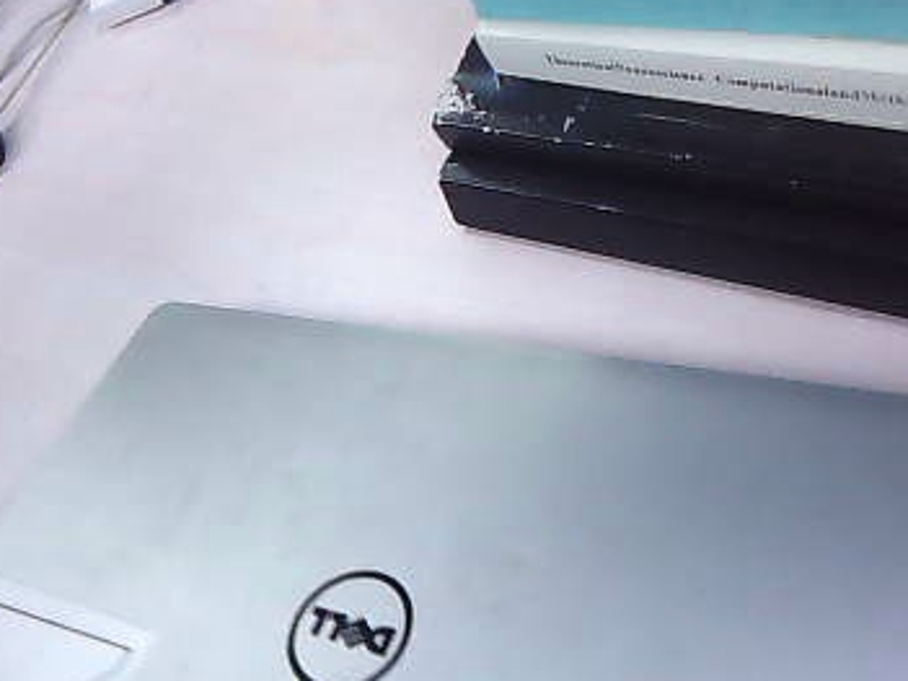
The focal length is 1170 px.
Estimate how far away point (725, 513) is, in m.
0.341
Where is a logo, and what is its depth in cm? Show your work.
Pixel: (350, 627)
Edge pixels: (302, 679), (397, 584)
Span in the image = √((397 - 302)² + (679 - 584)²) = 134 px
True span ≈ 4.2 cm
Depth = focal length · true span / span in the image = 1170 · 4.2 / 134 = 36.7 cm
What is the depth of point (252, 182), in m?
0.529
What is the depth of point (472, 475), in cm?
38.2
